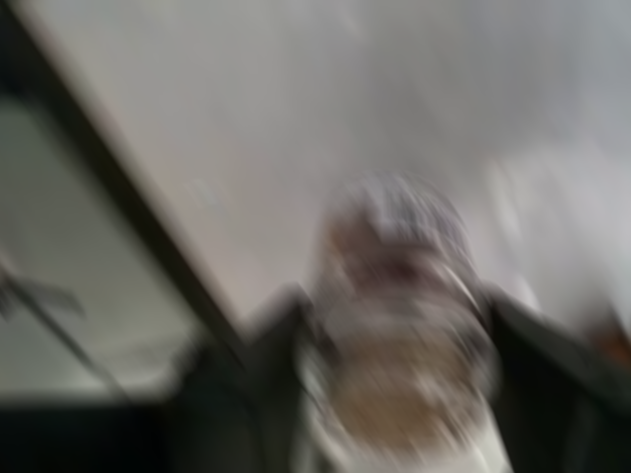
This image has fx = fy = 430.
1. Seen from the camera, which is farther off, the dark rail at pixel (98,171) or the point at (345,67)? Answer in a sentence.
I'd go with the dark rail at pixel (98,171).
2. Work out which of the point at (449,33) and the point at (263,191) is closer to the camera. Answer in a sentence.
It's the point at (449,33).
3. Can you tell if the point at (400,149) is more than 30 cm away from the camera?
Nope
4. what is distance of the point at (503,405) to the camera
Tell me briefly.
Roughly 8.3 cm.
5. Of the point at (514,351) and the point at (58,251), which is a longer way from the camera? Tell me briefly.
Probably the point at (58,251).
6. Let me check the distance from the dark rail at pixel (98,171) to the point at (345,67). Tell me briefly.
Somewhere around 10.0 cm.
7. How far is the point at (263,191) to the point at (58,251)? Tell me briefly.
Looks like 110.7 cm.
